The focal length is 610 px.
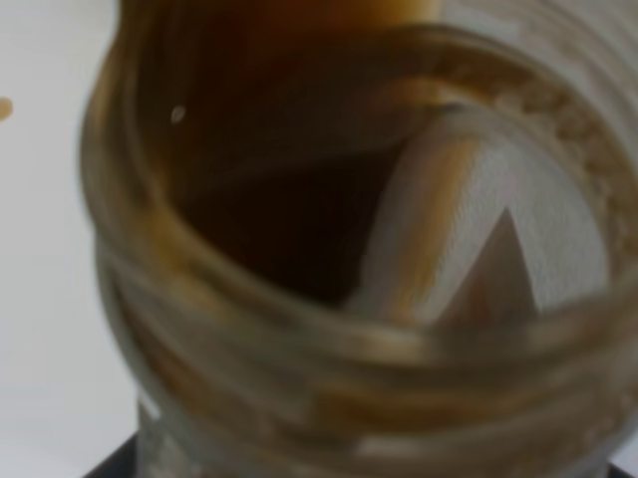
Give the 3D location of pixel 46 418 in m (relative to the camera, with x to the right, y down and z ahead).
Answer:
(-0.133, 0.087, 0.297)

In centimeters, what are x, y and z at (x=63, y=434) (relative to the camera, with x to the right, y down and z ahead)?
(-13.3, 10.1, 31.7)

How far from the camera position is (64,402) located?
30.2 cm

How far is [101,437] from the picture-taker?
1.154 ft

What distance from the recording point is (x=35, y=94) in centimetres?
19.2

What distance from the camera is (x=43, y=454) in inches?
12.29

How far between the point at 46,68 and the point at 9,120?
0.020m

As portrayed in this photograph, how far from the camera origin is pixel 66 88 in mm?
201

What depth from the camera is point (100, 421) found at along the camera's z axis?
34.1 centimetres

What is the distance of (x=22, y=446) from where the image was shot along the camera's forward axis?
0.294 metres

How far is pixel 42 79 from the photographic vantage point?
19.1 centimetres

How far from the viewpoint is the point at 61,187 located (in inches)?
8.80

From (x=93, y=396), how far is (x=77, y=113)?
6.74 inches

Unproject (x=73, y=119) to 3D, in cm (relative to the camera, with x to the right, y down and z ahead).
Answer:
(-8.6, -4.1, 21.2)
